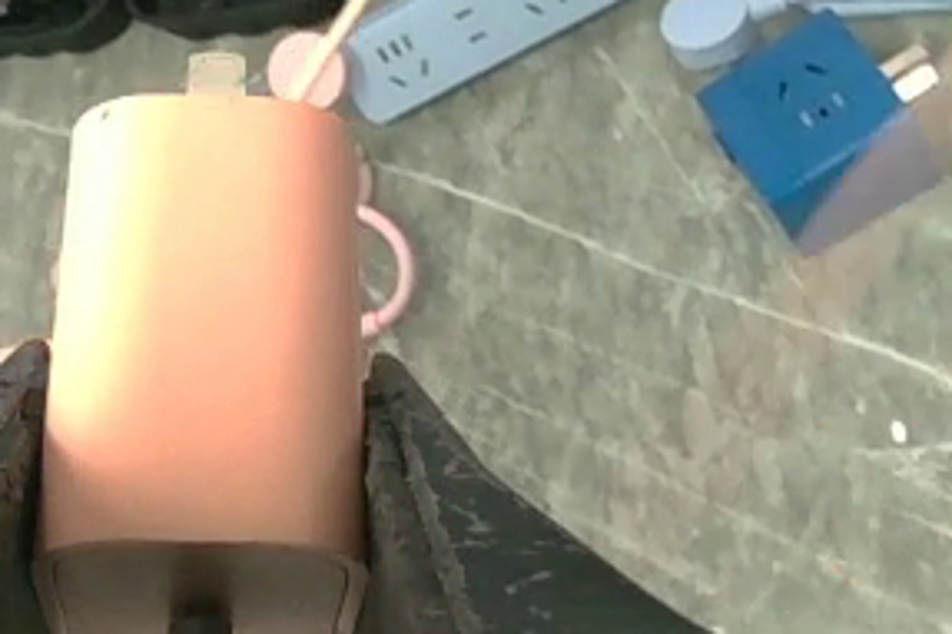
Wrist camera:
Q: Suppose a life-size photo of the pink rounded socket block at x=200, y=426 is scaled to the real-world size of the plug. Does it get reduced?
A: no
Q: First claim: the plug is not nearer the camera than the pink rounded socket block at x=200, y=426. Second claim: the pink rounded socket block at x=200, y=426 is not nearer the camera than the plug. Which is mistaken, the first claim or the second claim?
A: the second claim
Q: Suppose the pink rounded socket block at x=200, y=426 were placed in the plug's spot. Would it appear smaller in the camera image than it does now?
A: yes
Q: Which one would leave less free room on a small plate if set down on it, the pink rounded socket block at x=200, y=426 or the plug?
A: the plug
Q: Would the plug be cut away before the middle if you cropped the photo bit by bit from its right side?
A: yes
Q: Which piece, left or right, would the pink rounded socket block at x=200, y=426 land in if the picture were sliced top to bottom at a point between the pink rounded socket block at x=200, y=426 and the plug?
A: left
